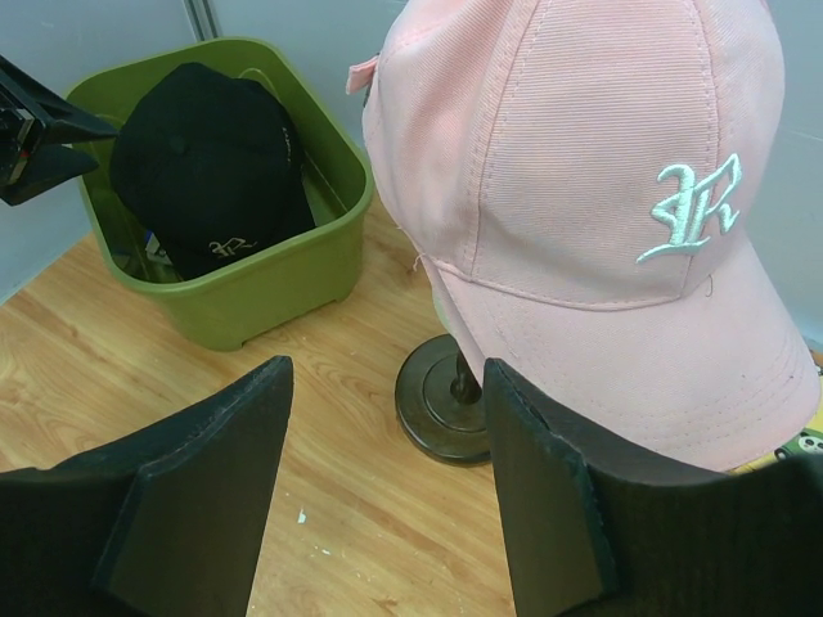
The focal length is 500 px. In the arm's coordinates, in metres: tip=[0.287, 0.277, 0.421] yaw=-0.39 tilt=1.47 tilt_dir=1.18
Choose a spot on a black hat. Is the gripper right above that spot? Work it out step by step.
Black hat: at (207, 154)
Going straight down, the gripper lands at: (392, 564)
Offset right in the picture ≈ -0.179 m
Offset up in the picture ≈ 0.317 m
Picture right, in the arm's axes = (cos(yaw), sin(yaw)) = (cos(-0.39), sin(-0.39)) = (0.925, -0.380)
Picture up, in the arm's axes = (-sin(yaw), cos(yaw)) = (0.380, 0.925)
Move = offset right * picture right + offset up * picture up = -0.179 * (0.925, -0.380) + 0.317 * (0.380, 0.925) = (-0.045, 0.361) m
Goal = tip + move = (0.287, 0.277) + (-0.045, 0.361) = (0.242, 0.638) m
Length of the move = sqrt((-0.045)^2 + 0.361^2) = 0.364 m
Lined up (within 0.02 m)? 0.364 >= 0.02, so no
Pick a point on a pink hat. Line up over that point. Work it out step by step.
Pink hat: at (570, 148)
Going straight down, the gripper lands at: (392, 564)
Offset right in the picture ≈ 0.063 m
Offset up in the picture ≈ 0.073 m
Picture right, in the arm's axes = (cos(yaw), sin(yaw)) = (cos(-0.39), sin(-0.39)) = (0.925, -0.380)
Picture up, in the arm's axes = (-sin(yaw), cos(yaw)) = (0.380, 0.925)
Move = offset right * picture right + offset up * picture up = 0.063 * (0.925, -0.380) + 0.073 * (0.380, 0.925) = (0.086, 0.044) m
Goal = tip + move = (0.287, 0.277) + (0.086, 0.044) = (0.373, 0.321) m
Length of the move = sqrt(0.086^2 + 0.044^2) = 0.097 m
Already lined up (within 0.02 m)? 0.097 >= 0.02, so no
